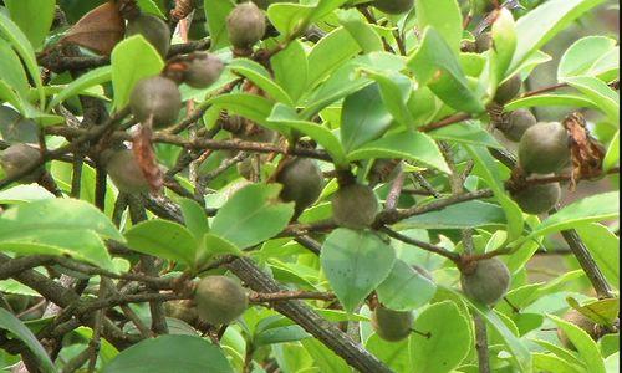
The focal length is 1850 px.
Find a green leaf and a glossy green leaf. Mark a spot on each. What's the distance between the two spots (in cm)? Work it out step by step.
Green leaf: at (458, 216), depth ≈ 76.3 cm
Glossy green leaf: at (403, 149), depth ≈ 68.0 cm
Difference across the image ≈ 3.7 cm
Depth difference = 76.3 - 68.0 = 8.3 cm
Distance = sqrt(difference across the image^2 + depth difference^2) = sqrt(3.7^2 + 8.3^2) = 9.1 cm
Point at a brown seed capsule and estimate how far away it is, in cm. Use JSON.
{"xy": [300, 183], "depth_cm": 70.8}
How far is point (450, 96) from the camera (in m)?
0.682
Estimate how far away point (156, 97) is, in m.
0.647
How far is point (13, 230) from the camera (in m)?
0.663
